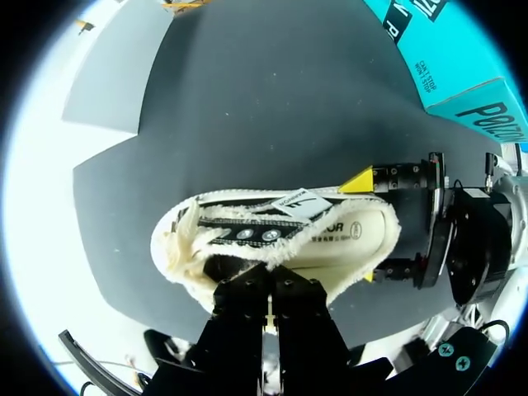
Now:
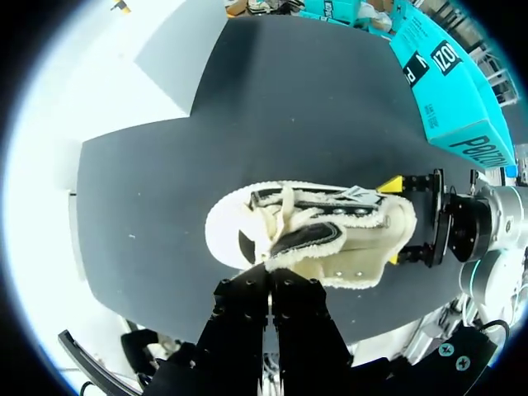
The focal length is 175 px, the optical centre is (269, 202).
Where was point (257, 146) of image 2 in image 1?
[197, 152]
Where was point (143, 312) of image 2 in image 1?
[141, 314]
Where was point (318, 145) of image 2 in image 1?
[263, 138]
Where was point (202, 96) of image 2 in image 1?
[148, 110]
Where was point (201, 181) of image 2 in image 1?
[155, 197]
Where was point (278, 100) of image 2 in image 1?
[216, 93]
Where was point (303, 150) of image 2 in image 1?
[245, 148]
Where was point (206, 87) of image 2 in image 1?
[151, 99]
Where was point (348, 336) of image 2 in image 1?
hidden
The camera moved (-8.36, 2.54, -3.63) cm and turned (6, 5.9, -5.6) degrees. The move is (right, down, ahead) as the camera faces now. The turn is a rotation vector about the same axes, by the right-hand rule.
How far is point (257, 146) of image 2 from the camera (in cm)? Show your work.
In image 1: (197, 152)
Lens distortion: too large to triangulate
Estimated depth ~ 21.9 cm
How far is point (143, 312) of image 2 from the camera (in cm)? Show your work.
In image 1: (141, 314)
Lens distortion: too large to triangulate
Estimated depth ~ 22.9 cm
